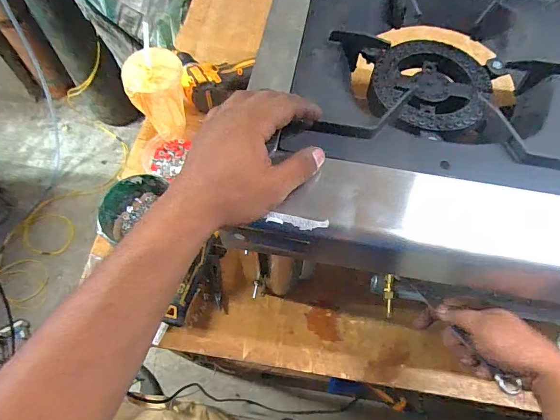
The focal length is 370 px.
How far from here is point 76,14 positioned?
49.91 inches

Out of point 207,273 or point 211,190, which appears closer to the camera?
point 211,190

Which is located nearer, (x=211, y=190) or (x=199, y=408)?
(x=211, y=190)

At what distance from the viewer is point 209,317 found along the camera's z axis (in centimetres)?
56.0

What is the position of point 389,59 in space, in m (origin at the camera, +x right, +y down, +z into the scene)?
(0.126, -0.169, 0.449)

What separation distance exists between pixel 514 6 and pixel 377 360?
47.2 cm

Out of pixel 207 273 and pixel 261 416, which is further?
pixel 261 416

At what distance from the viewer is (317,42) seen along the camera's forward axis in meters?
0.410

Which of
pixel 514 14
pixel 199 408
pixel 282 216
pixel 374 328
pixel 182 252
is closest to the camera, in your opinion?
pixel 182 252

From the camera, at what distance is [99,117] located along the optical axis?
1699 millimetres

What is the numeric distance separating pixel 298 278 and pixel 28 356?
1.255 ft

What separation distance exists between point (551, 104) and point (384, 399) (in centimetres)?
79.4

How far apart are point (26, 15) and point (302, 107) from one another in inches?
58.74

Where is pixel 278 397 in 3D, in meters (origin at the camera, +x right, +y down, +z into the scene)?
(-0.006, 0.647, 1.213)

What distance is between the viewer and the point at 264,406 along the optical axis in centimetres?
119.9

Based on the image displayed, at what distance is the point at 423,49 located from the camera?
458mm

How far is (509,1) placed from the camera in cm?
44.0

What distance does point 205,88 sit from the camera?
70.6 cm

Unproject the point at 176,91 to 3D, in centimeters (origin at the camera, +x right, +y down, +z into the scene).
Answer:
(-16.7, -18.7, 63.8)

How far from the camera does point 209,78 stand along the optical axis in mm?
711

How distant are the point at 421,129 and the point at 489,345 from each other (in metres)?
0.227

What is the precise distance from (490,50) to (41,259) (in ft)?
5.241

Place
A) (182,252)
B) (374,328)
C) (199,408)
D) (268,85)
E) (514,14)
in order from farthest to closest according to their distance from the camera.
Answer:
(199,408), (374,328), (514,14), (268,85), (182,252)
